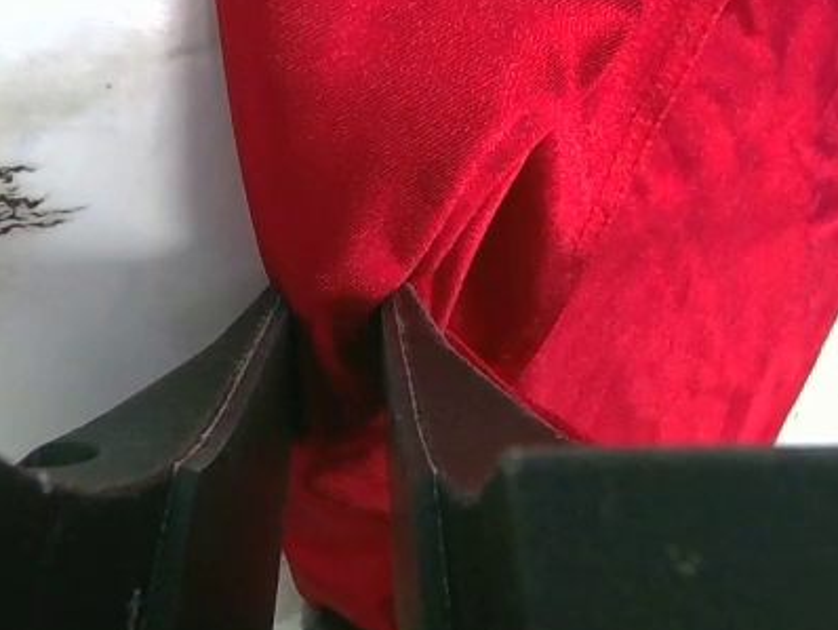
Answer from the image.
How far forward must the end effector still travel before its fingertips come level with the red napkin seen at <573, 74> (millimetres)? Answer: The red napkin seen at <573, 74> is 44 millimetres ahead.
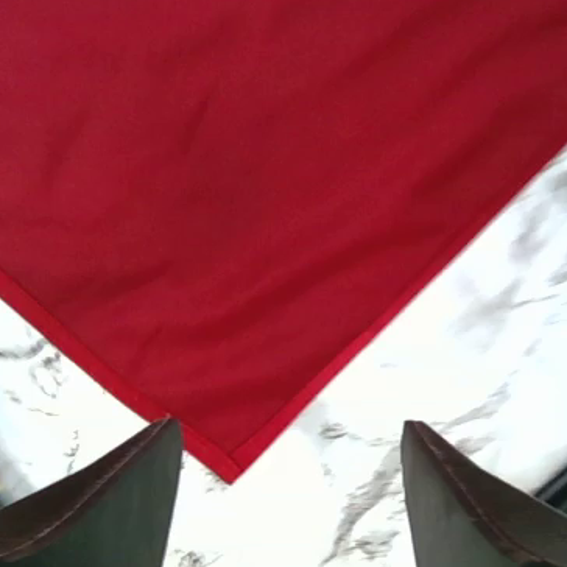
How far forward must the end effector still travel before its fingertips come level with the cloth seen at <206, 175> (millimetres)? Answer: The cloth seen at <206, 175> is 134 millimetres ahead.
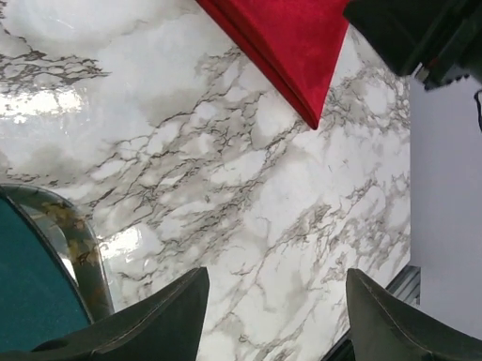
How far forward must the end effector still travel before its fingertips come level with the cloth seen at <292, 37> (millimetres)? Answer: The cloth seen at <292, 37> is 305 millimetres ahead.
